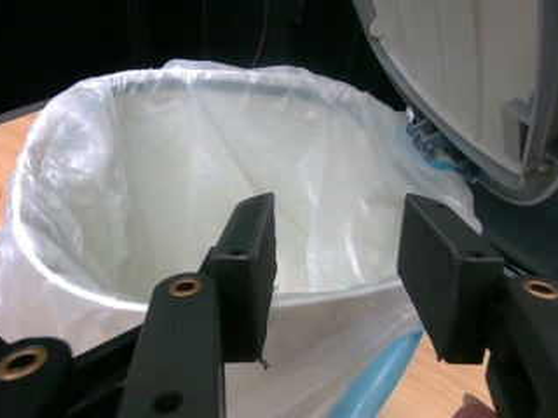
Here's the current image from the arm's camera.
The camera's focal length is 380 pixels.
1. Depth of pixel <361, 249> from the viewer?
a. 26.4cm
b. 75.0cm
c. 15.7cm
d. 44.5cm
a
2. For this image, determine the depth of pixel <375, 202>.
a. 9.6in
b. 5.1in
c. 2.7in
a
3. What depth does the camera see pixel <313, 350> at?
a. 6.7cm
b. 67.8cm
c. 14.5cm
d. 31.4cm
c
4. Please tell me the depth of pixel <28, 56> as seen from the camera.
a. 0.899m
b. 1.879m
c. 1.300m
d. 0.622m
c
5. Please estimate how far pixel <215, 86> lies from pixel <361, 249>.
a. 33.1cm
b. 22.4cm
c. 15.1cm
c
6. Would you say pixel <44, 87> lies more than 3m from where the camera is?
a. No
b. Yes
a
